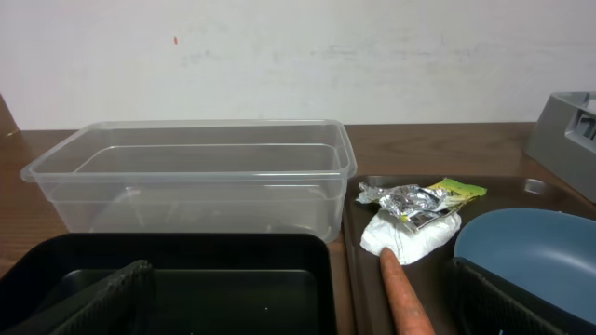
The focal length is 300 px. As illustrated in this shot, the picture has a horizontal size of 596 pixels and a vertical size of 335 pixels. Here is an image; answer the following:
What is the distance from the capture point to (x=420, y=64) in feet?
1.877

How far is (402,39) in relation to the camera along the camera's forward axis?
54.8 cm

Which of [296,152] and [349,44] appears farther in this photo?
[349,44]

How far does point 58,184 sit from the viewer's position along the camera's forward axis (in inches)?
11.12

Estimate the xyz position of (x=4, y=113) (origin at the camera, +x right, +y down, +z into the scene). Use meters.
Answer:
(-0.580, -0.105, 0.587)

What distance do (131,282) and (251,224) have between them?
23.1 cm

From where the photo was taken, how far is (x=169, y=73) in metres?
0.565

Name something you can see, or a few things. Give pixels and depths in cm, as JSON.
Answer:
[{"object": "carrot", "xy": [406, 298], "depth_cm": 24.7}, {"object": "paper", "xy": [409, 232], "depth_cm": 31.8}]

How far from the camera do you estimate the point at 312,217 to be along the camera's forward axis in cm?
30.9

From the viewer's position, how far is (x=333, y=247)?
326 mm

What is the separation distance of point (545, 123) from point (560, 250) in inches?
10.84

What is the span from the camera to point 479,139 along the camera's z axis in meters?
0.567

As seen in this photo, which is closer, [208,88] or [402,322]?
[402,322]

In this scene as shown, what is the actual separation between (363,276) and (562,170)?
37.4 cm

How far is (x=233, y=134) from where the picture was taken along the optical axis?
1.295 feet

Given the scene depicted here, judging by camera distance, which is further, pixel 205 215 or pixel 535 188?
pixel 535 188

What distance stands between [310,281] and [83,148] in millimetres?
310

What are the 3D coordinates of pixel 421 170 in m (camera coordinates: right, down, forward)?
(0.189, 0.005, 0.472)
